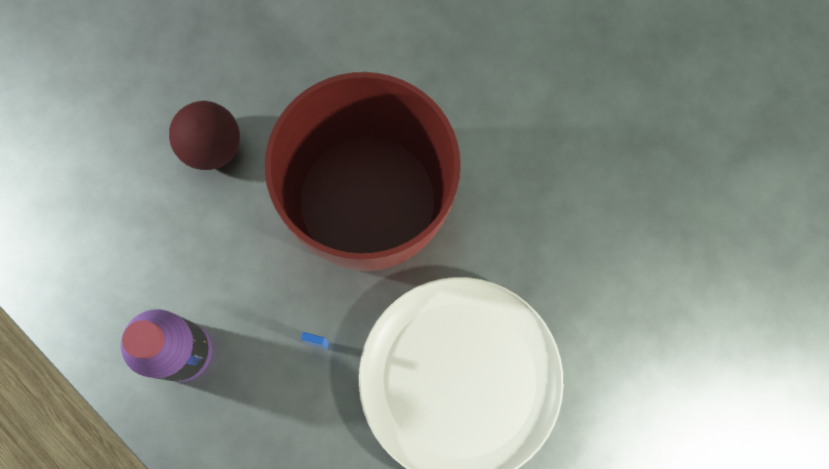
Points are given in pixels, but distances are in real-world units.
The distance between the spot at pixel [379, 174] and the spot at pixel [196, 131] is 180mm.
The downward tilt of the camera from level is 77 deg.
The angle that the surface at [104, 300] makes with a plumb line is 90 deg.
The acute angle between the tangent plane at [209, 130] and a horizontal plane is 23 deg.
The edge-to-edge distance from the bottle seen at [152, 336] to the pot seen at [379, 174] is 119mm.
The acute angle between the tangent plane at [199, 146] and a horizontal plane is 37 deg.
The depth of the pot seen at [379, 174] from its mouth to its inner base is 122mm.
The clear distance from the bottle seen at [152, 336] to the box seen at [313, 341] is 90mm.
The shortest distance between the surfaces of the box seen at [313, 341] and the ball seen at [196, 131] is 184mm.
